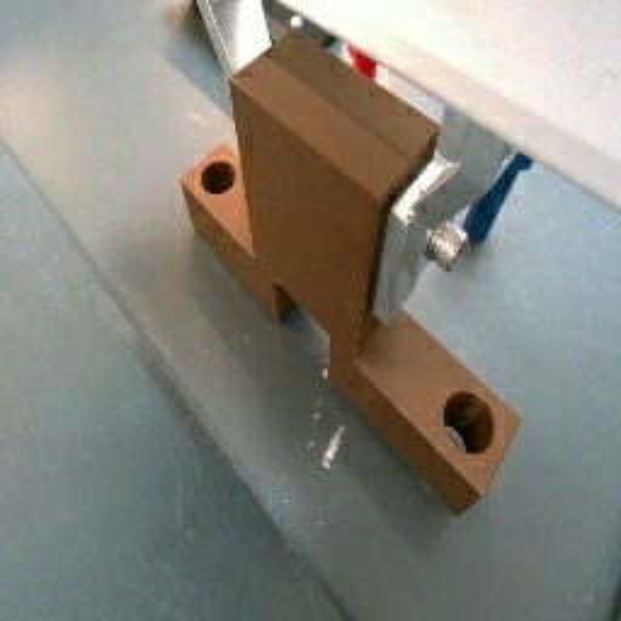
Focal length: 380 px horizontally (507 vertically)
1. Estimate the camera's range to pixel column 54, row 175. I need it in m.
0.243 meters.
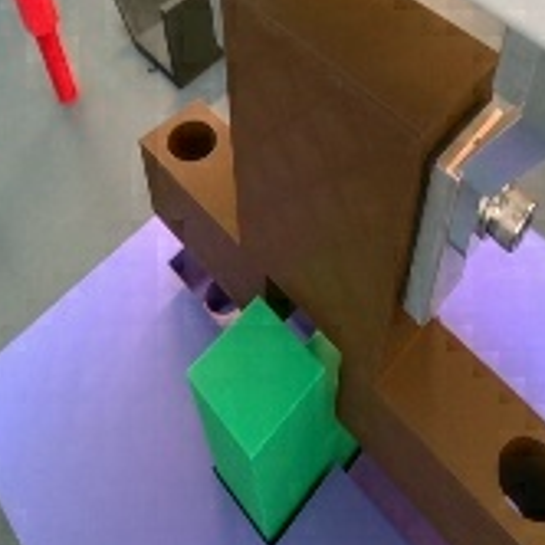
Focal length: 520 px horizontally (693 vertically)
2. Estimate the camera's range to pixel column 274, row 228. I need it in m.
0.162 meters.
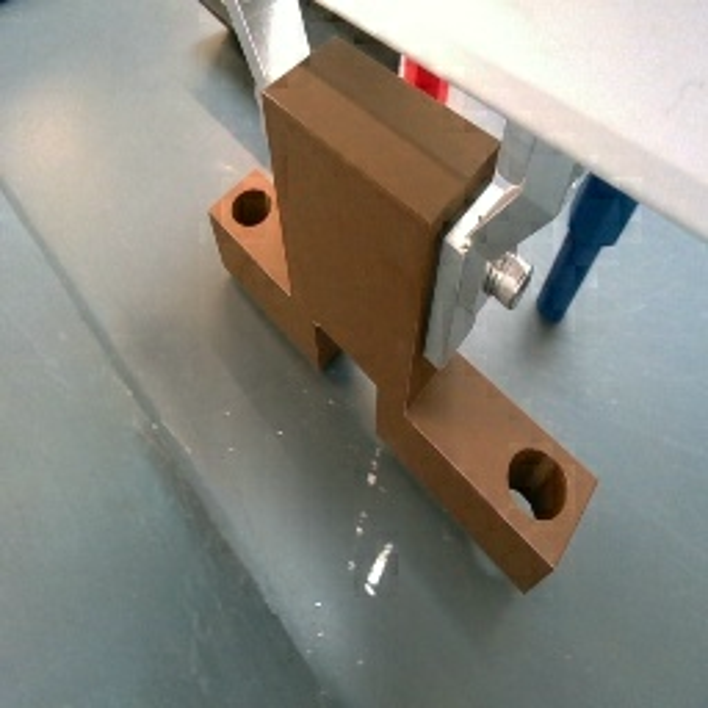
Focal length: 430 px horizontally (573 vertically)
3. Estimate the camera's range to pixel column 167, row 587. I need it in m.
0.144 meters.
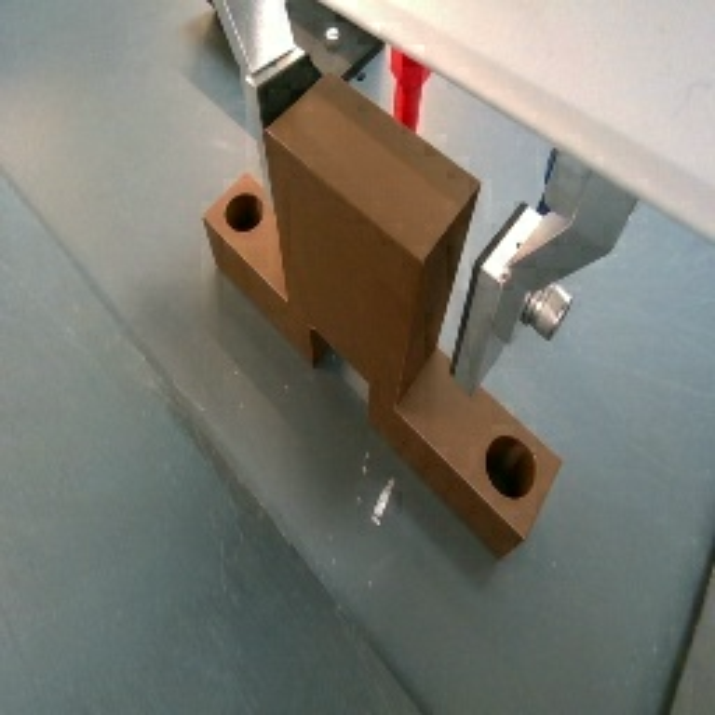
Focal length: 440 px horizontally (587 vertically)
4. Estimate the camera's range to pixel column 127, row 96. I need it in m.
0.291 meters.
